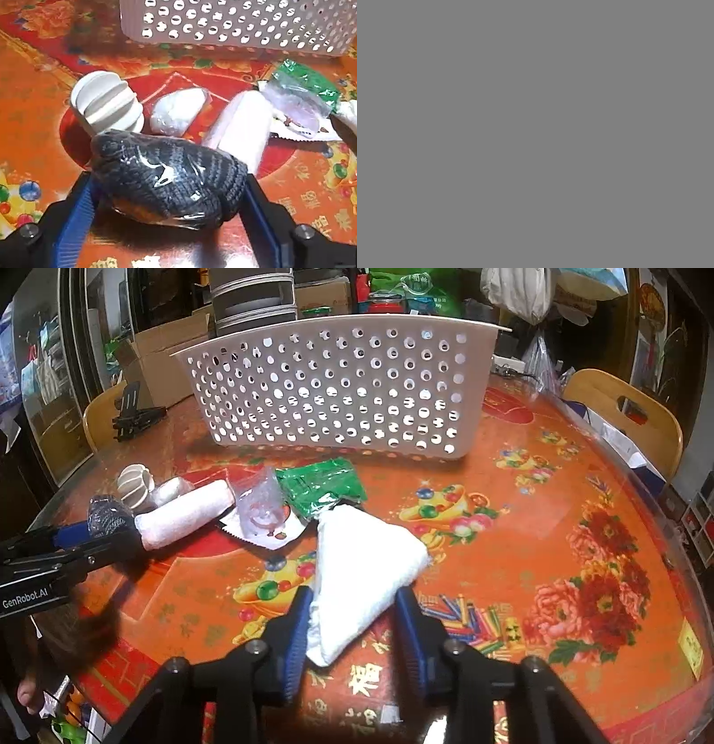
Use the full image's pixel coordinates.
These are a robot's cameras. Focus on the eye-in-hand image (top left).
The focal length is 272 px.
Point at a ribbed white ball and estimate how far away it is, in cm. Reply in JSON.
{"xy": [106, 102], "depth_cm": 13.3}
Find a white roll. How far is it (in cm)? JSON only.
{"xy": [244, 128], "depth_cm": 14.9}
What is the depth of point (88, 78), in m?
0.139
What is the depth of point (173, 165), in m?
0.100
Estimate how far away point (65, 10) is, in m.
0.294
